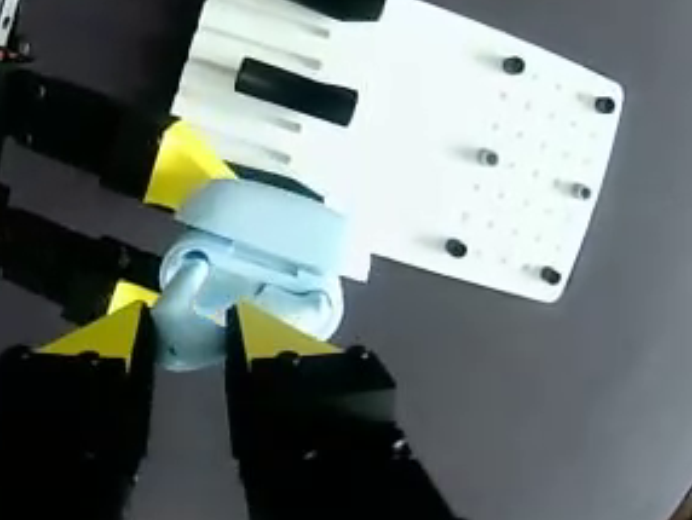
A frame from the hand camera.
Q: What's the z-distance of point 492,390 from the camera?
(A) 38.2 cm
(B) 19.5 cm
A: (A) 38.2 cm
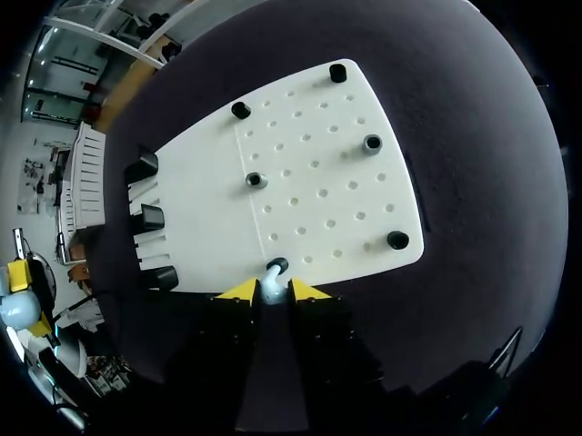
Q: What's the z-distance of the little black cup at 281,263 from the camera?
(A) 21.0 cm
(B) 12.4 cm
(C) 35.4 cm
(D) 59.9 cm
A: (B) 12.4 cm
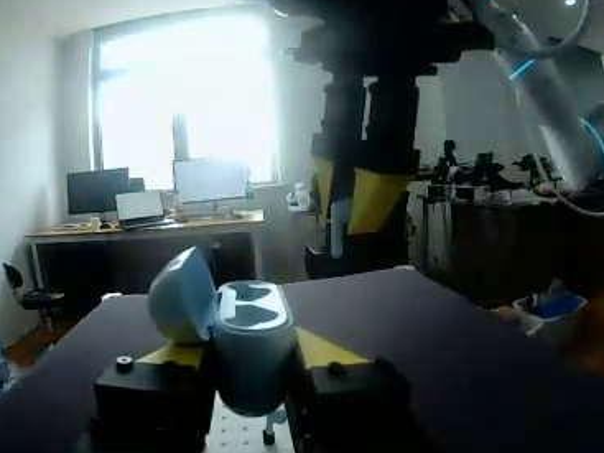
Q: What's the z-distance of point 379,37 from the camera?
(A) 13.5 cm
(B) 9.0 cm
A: (A) 13.5 cm
